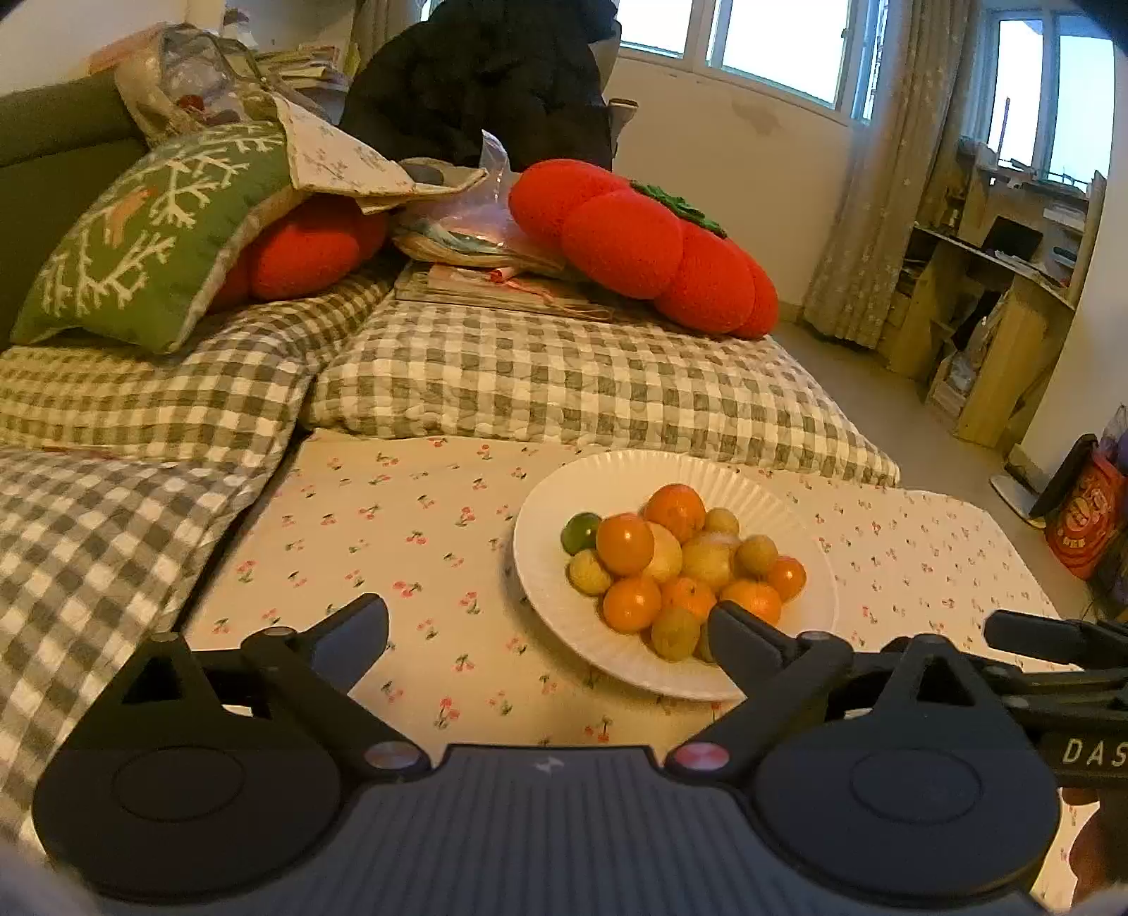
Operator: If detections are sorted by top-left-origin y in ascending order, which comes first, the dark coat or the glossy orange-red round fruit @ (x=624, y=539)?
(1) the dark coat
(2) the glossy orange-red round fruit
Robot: 1
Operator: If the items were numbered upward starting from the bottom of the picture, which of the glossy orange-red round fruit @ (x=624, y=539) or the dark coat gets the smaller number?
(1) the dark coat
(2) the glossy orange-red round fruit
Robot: 2
